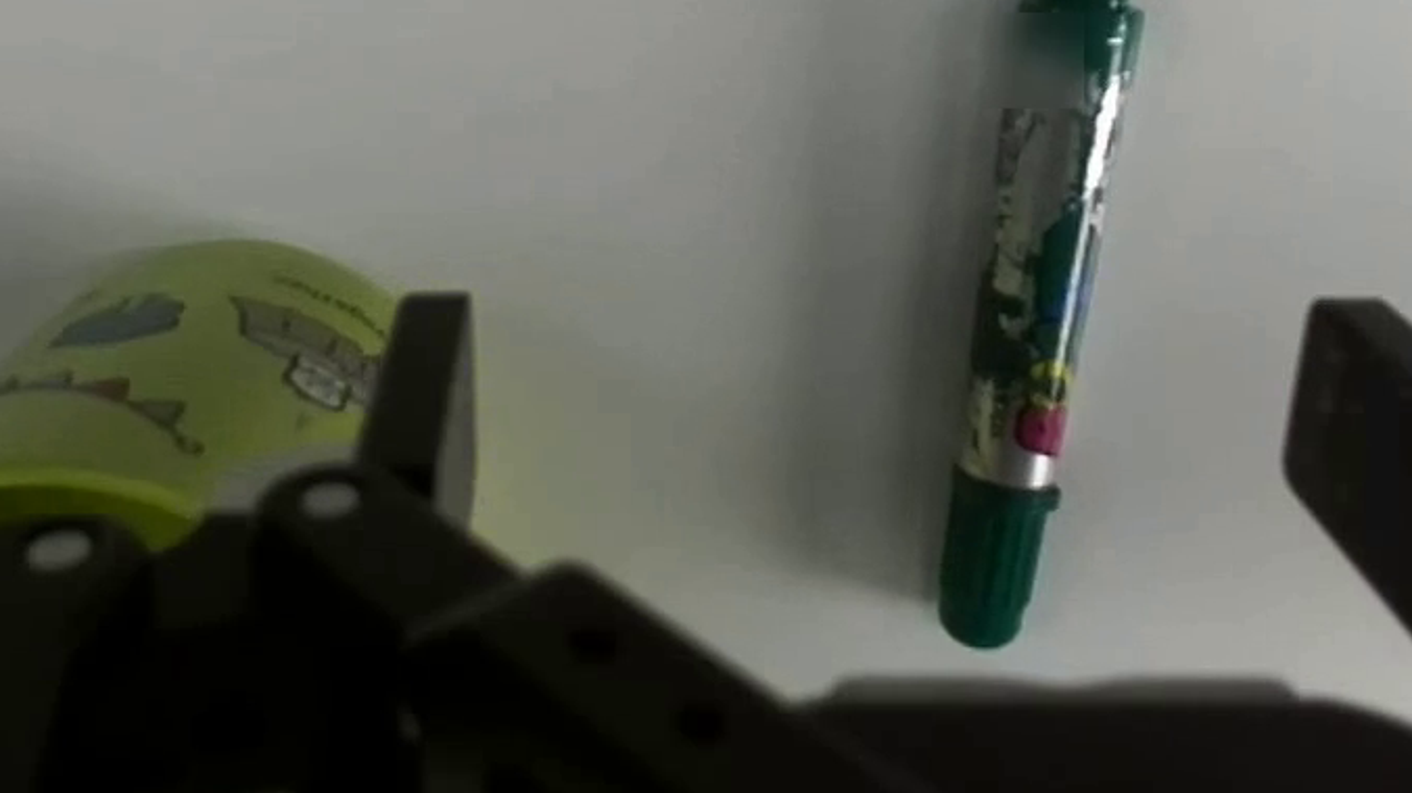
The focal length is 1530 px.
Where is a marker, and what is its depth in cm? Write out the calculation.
Location: (1039, 309)
Endpoints: (974, 299), (1085, 319)
Apparent span = √((1085 − 974)² + (319 − 299)²) = 113 px
True span ≈ 1.8 cm
Distance from the camera = focal length × true span ÷ apparent span = 1530 × 1.8 ÷ 113 = 24.4 cm
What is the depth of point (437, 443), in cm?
12.7
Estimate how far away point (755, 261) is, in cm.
26.9
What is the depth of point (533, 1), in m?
0.257
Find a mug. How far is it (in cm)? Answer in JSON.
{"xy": [161, 341], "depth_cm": 21.4}
